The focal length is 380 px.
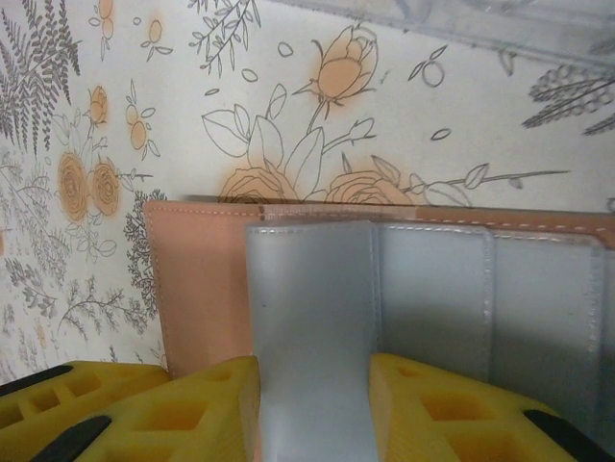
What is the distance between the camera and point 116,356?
8.03 inches

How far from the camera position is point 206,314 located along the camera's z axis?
0.13 metres

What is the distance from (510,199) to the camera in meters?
0.08

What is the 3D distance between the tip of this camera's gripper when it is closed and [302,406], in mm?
9

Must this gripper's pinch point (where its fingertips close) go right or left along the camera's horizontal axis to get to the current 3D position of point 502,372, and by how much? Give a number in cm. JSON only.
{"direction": "right", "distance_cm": 4.0}

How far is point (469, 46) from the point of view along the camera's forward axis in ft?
0.26

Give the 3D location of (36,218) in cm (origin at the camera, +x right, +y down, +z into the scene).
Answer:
(-18.9, -0.9, 25.5)

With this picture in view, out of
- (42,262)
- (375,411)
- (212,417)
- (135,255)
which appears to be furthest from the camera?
(42,262)

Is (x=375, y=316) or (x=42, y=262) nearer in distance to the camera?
(x=375, y=316)

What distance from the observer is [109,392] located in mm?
136

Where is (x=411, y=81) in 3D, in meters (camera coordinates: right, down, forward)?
(0.024, -0.035, 0.087)

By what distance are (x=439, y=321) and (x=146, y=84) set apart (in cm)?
14.3

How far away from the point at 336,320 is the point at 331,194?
35 mm

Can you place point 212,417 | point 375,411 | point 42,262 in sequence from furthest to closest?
point 42,262 → point 375,411 → point 212,417

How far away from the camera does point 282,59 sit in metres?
0.11

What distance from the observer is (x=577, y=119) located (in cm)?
6.9

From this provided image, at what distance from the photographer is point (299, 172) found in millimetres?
110

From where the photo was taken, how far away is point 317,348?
0.09 metres

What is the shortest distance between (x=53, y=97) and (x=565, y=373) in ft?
0.86

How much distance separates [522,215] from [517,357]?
0.097 ft

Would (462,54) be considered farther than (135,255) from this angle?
No

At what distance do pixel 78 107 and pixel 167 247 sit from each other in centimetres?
11.3

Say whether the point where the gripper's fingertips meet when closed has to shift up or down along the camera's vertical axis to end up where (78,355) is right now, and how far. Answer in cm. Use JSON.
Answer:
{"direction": "down", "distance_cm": 4.5}

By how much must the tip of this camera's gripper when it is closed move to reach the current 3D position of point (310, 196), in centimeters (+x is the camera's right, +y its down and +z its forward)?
(-0.1, -4.5, 1.6)

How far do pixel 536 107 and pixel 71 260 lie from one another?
0.812 ft

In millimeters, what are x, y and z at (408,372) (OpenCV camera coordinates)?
(21, 30, 80)

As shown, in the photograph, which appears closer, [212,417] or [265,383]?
[212,417]
